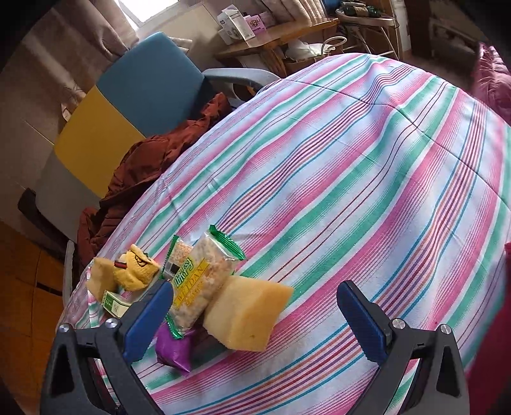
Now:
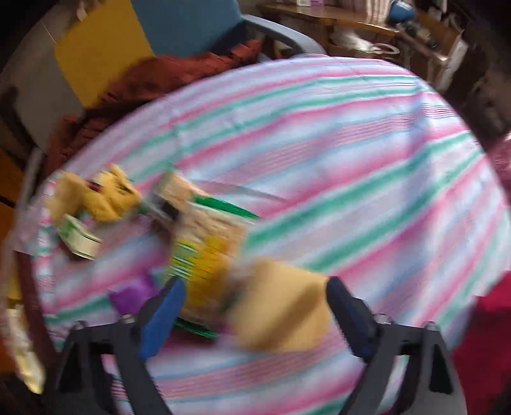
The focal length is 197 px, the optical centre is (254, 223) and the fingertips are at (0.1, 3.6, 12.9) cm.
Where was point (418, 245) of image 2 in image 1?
[411, 223]
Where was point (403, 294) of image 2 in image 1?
[408, 284]
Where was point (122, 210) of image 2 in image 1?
[145, 279]
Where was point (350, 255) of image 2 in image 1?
[337, 262]
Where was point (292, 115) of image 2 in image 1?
[256, 155]
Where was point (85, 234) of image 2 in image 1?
[123, 303]
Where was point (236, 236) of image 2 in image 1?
[221, 264]
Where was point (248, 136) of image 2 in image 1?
[225, 189]
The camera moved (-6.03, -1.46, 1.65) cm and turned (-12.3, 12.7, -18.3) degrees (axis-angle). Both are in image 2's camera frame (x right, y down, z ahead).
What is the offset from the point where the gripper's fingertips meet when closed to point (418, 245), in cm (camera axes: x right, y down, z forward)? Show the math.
Match in image 1: (411, 223)
Lens distortion: too large to triangulate
Depth by eye ≈ 14.5 cm
Right of the camera ≈ 16.4 cm
Down from the camera ≈ 2.2 cm
From the fingertips = (right, down, depth) - fingertips = (16.4, 2.2, 14.5) - (0.1, 3.6, 12.9) = (16.3, -1.4, 1.6) cm
Between the fingers? no
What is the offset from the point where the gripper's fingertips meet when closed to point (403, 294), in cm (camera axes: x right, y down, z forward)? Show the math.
Match in image 1: (408, 284)
Lens distortion: too large to triangulate
Depth by eye ≈ 13.6 cm
Right of the camera ≈ 13.9 cm
Down from the camera ≈ 6.7 cm
From the fingertips = (right, down, depth) - fingertips = (13.9, 6.7, 13.6) - (0.1, 3.6, 12.9) = (13.8, 3.1, 0.7) cm
Between the fingers? no
